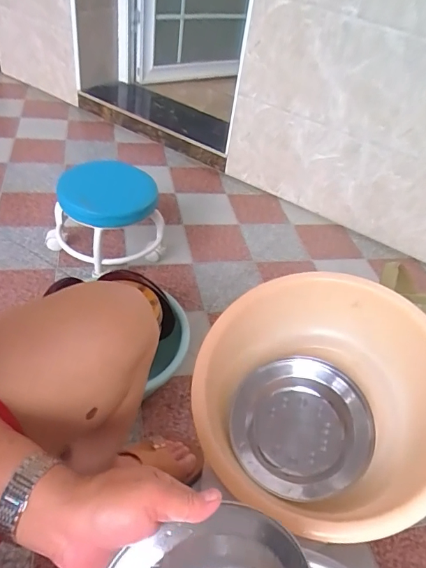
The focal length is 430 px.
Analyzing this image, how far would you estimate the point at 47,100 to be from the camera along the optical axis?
201.6cm

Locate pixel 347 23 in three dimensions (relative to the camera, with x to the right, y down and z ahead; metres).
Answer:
(0.358, -0.695, 1.148)

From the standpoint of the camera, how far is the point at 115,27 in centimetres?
201.2

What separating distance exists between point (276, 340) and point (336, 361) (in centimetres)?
9.9

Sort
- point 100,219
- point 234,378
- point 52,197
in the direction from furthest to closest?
point 52,197 > point 100,219 > point 234,378

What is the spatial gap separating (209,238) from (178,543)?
1077mm

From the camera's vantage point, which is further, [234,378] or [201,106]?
[201,106]

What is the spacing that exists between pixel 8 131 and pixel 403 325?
5.575 ft

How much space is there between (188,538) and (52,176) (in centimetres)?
138.4

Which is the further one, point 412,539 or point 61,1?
point 61,1

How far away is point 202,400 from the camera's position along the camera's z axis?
564mm

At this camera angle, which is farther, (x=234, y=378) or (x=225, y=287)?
(x=225, y=287)

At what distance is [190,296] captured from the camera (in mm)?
1159

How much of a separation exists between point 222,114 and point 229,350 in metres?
1.426

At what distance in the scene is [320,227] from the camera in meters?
1.457

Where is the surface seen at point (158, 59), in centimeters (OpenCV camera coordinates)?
(-31.9, -130.8, 251.2)

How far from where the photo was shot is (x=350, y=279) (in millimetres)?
630

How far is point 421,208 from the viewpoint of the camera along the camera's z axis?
4.128ft

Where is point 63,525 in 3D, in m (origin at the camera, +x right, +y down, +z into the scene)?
(-0.111, 0.181, 0.322)

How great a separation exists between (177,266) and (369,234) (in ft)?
2.116

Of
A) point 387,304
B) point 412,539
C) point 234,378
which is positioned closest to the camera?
point 387,304

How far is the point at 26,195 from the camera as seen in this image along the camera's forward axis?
1.388 meters

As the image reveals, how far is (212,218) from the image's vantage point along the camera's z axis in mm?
1504
